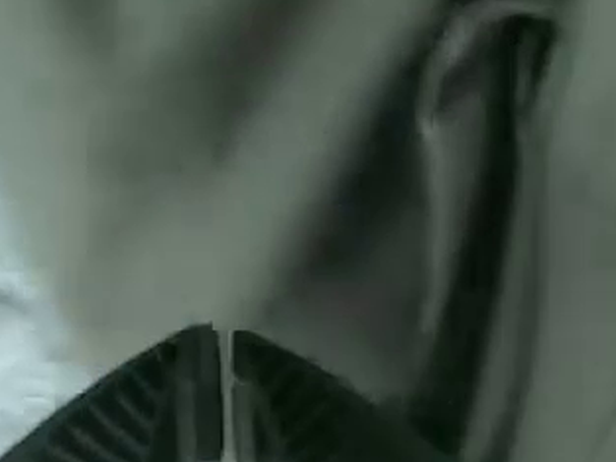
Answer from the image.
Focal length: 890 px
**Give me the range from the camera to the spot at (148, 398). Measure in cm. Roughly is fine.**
12 centimeters

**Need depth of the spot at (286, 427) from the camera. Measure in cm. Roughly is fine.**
12 centimeters

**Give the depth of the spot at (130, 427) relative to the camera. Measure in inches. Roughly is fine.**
4 inches

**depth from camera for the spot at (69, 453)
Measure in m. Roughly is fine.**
0.11 meters

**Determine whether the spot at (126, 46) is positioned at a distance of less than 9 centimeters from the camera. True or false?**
false

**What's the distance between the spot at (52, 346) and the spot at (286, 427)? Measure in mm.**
71 millimeters

